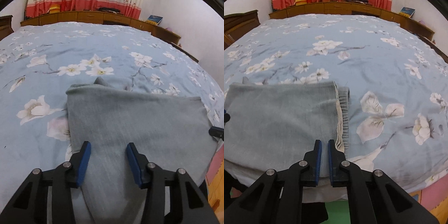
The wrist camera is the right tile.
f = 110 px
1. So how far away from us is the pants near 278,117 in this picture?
That's 145 mm.
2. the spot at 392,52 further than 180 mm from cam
yep
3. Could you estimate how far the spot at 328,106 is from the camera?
The spot at 328,106 sits about 147 mm away.
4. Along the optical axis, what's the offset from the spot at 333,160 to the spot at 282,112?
Around 66 mm, I think.
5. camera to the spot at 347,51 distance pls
Somewhere near 295 mm.
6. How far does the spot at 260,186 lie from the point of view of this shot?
Depth: 44 mm.
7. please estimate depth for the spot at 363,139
Close to 143 mm.
